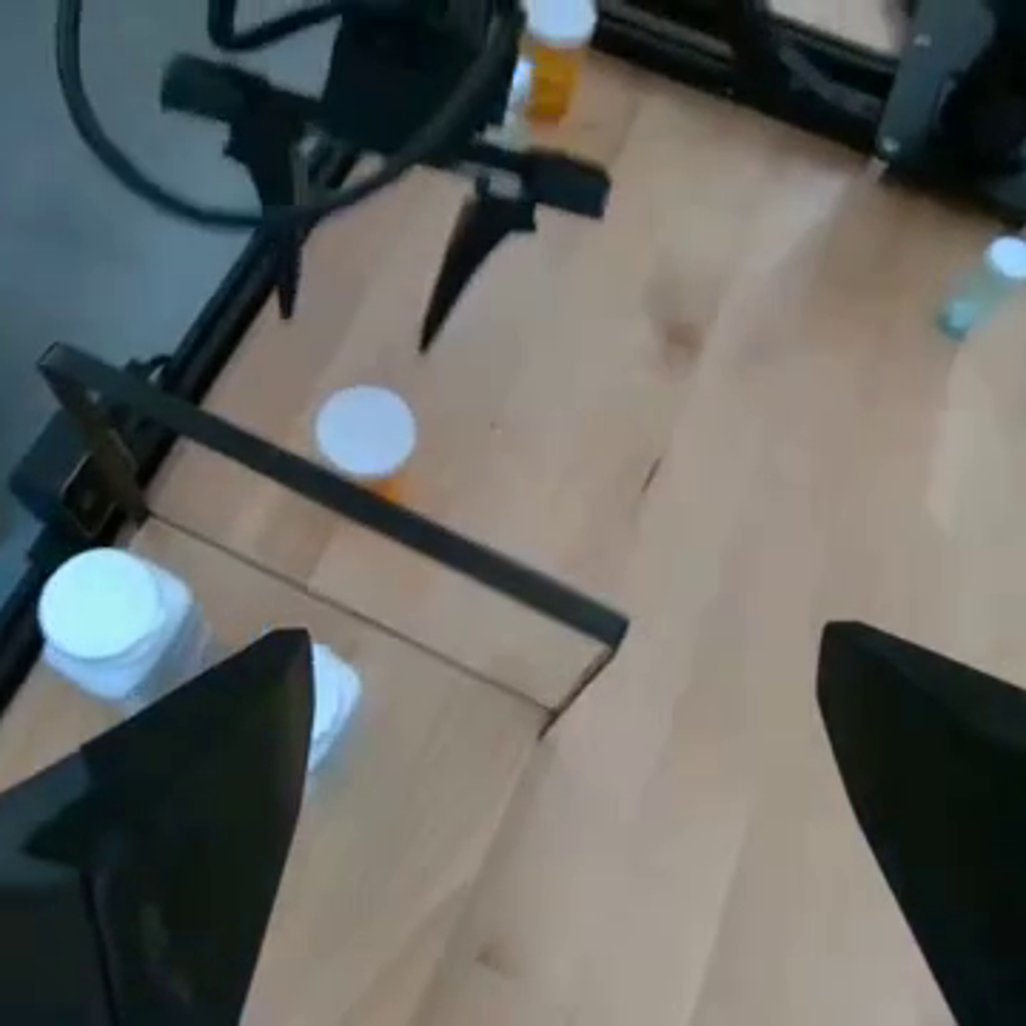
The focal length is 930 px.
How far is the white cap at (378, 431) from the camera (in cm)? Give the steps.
Physical size ≈ 4.3 cm
Edge pixels: (317, 431), (414, 431)
Size in pixels = 414 − 317 = 97 px
Distance from the camera = focal length × physical size / size in pixels = 930 × 4.3 / 97 = 41.2 cm
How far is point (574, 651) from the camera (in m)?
0.455
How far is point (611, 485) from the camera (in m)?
0.493
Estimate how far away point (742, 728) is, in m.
0.448
